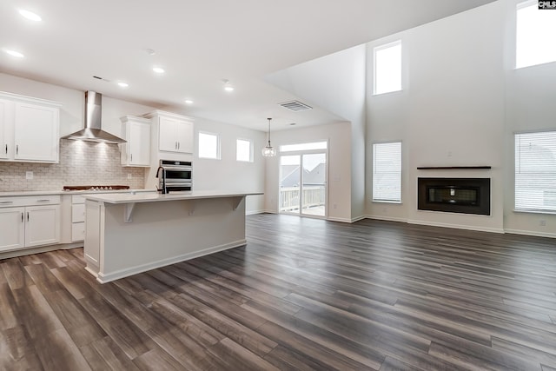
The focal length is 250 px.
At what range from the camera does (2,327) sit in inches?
78.2

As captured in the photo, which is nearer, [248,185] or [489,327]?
[489,327]

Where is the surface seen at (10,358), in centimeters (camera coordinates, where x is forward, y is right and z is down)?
(166, -174, 113)

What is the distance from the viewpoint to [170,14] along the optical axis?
2570 millimetres

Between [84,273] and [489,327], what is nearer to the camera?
[489,327]

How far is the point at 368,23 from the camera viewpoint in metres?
2.69

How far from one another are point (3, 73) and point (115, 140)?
1.76 m

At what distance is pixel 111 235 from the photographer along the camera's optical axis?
9.67 feet

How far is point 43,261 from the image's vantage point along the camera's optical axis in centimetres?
360

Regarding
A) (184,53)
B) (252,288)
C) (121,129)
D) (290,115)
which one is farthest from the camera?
(290,115)

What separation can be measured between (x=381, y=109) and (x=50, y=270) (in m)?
8.04

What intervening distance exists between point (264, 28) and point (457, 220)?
20.8 feet

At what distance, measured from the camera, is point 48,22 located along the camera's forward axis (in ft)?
8.87

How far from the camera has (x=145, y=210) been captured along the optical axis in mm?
3242

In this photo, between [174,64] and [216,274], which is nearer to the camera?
[216,274]

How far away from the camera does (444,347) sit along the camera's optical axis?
1.80 meters

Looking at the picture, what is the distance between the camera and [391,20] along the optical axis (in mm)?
2639

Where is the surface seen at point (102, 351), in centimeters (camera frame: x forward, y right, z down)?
(173, -120, 113)

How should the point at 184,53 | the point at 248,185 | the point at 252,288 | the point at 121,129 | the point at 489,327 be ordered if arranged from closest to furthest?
the point at 489,327, the point at 252,288, the point at 184,53, the point at 121,129, the point at 248,185

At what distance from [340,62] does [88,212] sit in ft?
19.9

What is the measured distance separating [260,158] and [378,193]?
3.93 m

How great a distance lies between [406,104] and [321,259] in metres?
5.57

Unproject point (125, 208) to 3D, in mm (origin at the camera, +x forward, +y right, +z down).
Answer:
(3018, -1810, 268)
